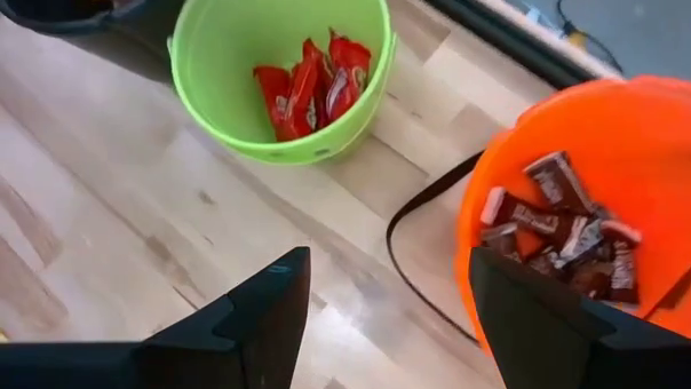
Operator: In standard image coordinates, is the x value of the dark brown candy bar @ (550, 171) greater than half the image width?
Robot: yes
Operator: Which vertical edge of the picture, left or right, is nearest to the dark brown candy bar?
Robot: right
